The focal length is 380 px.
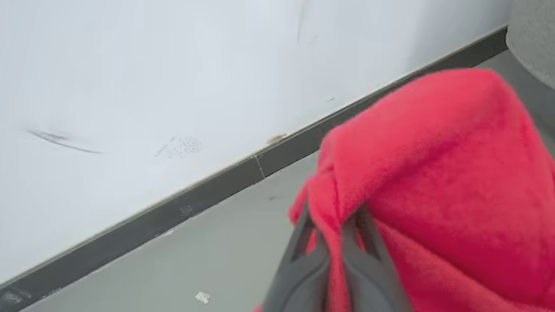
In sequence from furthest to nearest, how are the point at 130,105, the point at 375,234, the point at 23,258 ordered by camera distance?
the point at 23,258
the point at 130,105
the point at 375,234

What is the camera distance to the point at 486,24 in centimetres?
50.3

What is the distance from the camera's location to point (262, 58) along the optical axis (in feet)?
1.303

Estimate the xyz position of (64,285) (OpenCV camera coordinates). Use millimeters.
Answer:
(-245, 151, 479)

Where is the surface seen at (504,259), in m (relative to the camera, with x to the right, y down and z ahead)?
(0.055, 0.025, 0.084)

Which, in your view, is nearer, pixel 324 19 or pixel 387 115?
pixel 387 115

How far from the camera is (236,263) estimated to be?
44.0cm

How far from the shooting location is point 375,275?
6.8 cm

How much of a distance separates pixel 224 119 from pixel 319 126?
131 mm

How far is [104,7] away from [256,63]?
0.466ft

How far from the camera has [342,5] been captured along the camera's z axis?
0.392m

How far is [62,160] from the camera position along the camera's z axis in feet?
1.265

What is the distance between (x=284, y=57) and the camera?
1.333 feet

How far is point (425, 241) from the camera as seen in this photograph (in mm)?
88

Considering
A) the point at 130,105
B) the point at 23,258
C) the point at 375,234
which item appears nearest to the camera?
the point at 375,234

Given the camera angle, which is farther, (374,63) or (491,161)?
(374,63)

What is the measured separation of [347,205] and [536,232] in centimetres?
4.7

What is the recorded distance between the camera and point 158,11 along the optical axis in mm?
329

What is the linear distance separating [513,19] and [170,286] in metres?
0.470

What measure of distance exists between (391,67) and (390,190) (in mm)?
428

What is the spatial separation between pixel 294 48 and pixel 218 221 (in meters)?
0.229

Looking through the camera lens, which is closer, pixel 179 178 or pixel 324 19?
pixel 324 19

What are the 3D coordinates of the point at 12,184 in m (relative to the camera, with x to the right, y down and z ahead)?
(-0.239, 0.026, 0.380)
